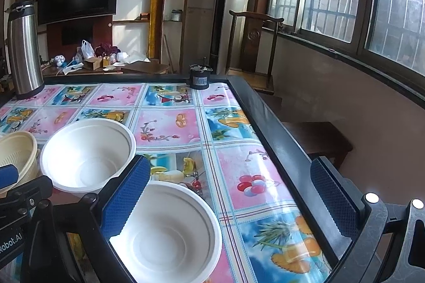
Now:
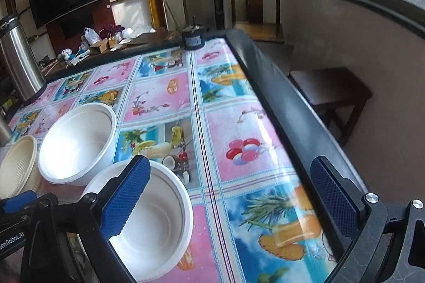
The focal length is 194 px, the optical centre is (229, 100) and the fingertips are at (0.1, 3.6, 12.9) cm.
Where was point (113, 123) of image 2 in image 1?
[134, 144]
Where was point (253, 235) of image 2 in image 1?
[265, 254]
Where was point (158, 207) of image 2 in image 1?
[173, 229]
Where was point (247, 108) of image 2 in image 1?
[253, 150]
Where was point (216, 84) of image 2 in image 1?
[223, 125]
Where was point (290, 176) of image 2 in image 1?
[292, 207]
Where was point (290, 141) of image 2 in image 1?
[291, 179]
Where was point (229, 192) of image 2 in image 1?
[241, 218]
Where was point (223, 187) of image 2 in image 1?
[236, 214]
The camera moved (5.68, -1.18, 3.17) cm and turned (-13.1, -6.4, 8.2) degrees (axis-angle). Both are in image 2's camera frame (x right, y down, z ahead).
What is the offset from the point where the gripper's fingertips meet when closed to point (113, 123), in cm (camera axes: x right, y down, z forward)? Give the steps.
In image 1: (134, 144)
Lens distortion: too large to triangulate
Estimated depth ≈ 22.1 cm
Right of the camera ≈ -15.1 cm
Down from the camera ≈ 3.0 cm
From the fingertips = (right, down, depth) - fingertips = (-15.1, 3.0, 22.1) - (0.1, 3.6, 12.9) = (-15.2, -0.6, 9.2) cm
Is that point where the fingertips would close? no
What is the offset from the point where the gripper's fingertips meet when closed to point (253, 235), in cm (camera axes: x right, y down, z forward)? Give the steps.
In image 1: (265, 254)
Lens distortion: too large to triangulate
Estimated depth ≈ 15.4 cm
Right of the camera ≈ 2.3 cm
Down from the camera ≈ 13.0 cm
From the fingertips = (right, down, depth) - fingertips = (2.3, 13.0, 15.4) - (0.1, 3.6, 12.9) = (2.2, 9.4, 2.5) cm
Is that point where the fingertips would close? no
